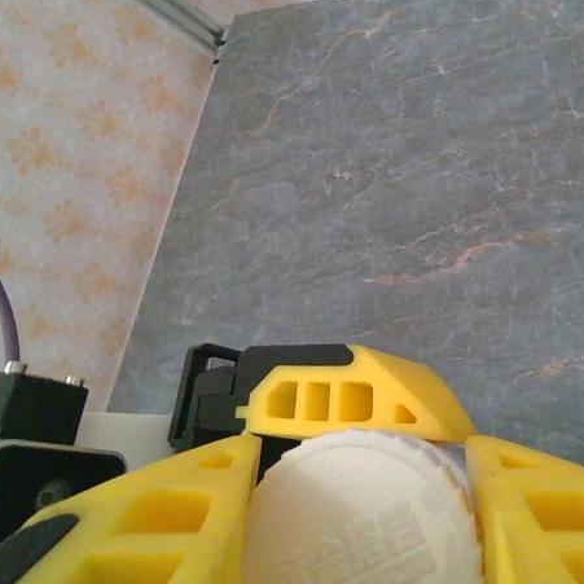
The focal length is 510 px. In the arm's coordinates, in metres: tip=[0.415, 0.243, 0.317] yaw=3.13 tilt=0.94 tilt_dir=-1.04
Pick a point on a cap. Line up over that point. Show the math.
Cap: pixel (359, 506)
Where the gripper would land: (371, 459)
Offset right in the picture ≈ 0.005 m, ignoring height (the point only appears left of the landing spot because of the viewpoint)
Offset up in the picture ≈ -0.007 m
Picture right, in the arm's axes = (cos(yaw), sin(yaw)) = (cos(3.13), sin(3.13)) = (-1.000, 0.012)
Picture up, in the arm's axes = (-sin(yaw), cos(yaw)) = (-0.012, -1.000)
Move = offset right * picture right + offset up * picture up = 0.005 * (-1.000, 0.012) + (-0.007) * (-0.012, -1.000) = (-0.005, 0.007) m
Goal = tip + move = (0.415, 0.243) + (-0.005, 0.007) = (0.410, 0.250) m
Length of the move = sqrt((-0.005)^2 + 0.007^2) = 0.009 m
Lined up to begin with (within 0.02 m)? 0.009 < 0.02, so yes
